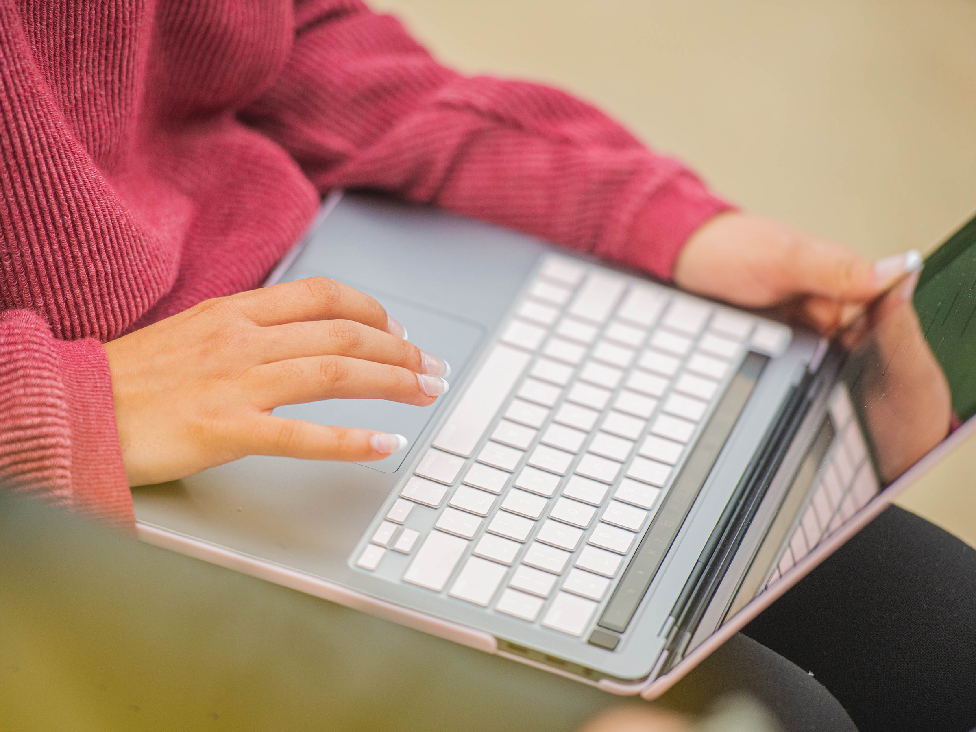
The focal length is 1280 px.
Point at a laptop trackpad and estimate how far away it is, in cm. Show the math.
Pixel: (389, 412)
Opposite edges: (347, 425), (454, 318)
Apparent size = √((454 - 347)² + (425 - 318)²) = 151 px
Actual size ≈ 7.1 cm
Depth = focal length × actual size / apparent size = 1280 × 7.1 / 151 = 60.2 cm
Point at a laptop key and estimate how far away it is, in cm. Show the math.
Pixel: (481, 400)
Opposite edges: (448, 451), (515, 349)
Apparent size = √((515 - 448)² + (451 - 349)²) = 122 px
Actual size ≈ 5.5 cm
Depth = focal length × actual size / apparent size = 1280 × 5.5 / 122 = 57.7 cm
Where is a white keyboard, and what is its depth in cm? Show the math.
Pixel: (564, 442)
Opposite edges: (441, 591), (687, 296)
Apparent size = √((687 - 441)² + (591 - 296)²) = 384 px
Actual size ≈ 17.1 cm
Depth = focal length × actual size / apparent size = 1280 × 17.1 / 384 = 57.0 cm
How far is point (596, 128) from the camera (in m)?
0.687
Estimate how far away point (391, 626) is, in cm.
50.6
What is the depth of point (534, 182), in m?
0.672
